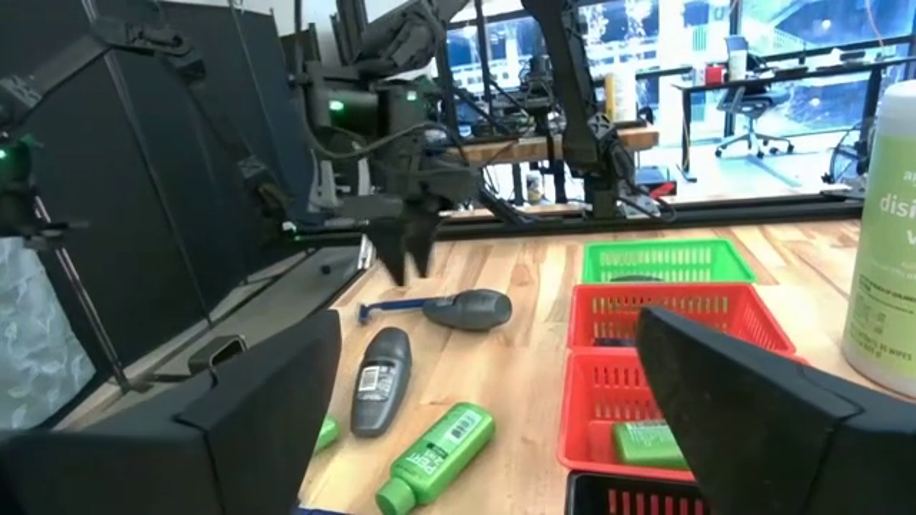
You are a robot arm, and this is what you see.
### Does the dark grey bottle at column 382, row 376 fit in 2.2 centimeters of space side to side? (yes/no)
No

